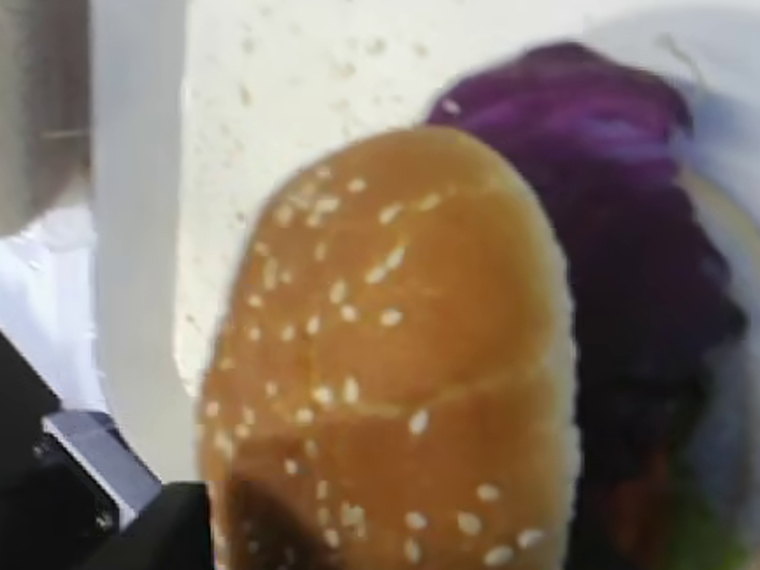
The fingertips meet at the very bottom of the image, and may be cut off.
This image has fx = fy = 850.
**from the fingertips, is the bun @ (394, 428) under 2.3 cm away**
no

